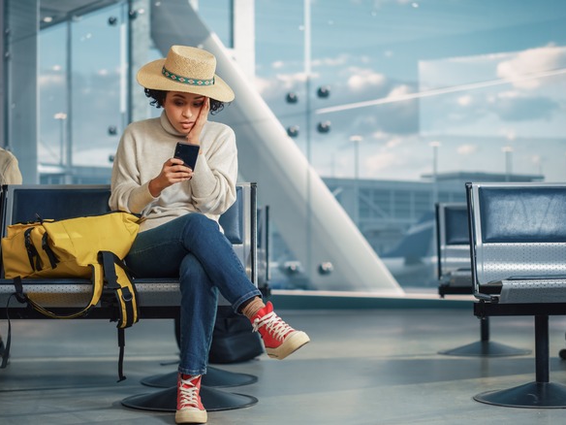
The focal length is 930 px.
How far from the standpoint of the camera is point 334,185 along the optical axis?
10.4 metres

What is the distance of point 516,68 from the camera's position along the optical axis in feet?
32.3

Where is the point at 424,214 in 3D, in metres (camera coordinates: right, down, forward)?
(1.59, 0.03, 10.41)

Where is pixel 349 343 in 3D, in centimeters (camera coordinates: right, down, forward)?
(47, 93, 658)

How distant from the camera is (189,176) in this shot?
11.7ft

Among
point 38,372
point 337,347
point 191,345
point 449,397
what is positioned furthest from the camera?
point 337,347

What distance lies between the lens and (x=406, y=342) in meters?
6.69

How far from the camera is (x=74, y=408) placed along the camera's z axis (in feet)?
12.5

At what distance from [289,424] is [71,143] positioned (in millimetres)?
7453

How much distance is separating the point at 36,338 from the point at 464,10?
5.87 metres

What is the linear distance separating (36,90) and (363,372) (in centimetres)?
647

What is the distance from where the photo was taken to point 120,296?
3.50 metres

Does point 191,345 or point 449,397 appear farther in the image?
point 449,397

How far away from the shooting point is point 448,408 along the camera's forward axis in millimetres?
3719

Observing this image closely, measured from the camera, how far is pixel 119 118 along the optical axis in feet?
33.8

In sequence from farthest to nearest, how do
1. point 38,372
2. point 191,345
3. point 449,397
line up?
point 38,372, point 449,397, point 191,345

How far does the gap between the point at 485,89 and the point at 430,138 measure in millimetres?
788

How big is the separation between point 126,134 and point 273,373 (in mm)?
1679

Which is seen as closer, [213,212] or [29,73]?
[213,212]

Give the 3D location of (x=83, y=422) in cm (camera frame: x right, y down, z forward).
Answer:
(-74, 78, 345)

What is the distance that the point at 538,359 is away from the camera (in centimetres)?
395

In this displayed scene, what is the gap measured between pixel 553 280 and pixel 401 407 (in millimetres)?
798

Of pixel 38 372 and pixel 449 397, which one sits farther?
pixel 38 372
